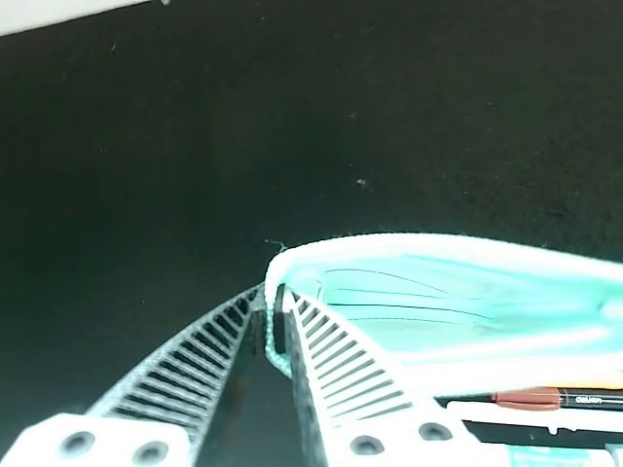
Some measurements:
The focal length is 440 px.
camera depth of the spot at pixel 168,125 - 37.2 cm
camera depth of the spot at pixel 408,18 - 36.0 cm
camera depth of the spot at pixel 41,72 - 41.1 cm
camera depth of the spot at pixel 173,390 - 9.4 cm
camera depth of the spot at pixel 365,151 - 33.8 cm
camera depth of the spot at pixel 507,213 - 31.8 cm
